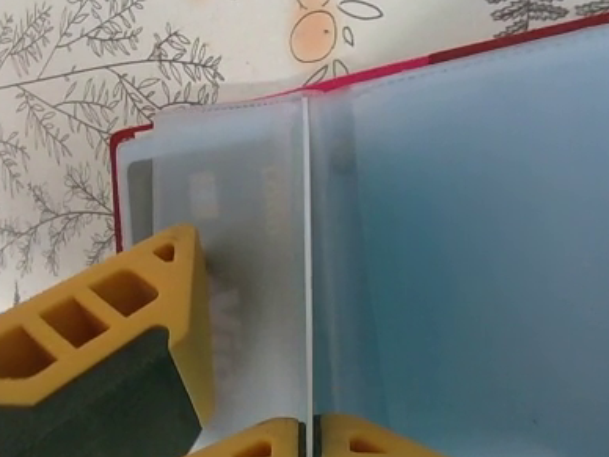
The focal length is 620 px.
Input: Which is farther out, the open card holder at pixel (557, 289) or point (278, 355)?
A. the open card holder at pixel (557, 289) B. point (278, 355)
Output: B
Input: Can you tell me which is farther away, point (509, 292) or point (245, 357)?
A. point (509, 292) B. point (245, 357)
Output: B
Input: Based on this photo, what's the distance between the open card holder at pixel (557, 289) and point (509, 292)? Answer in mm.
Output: 8 mm
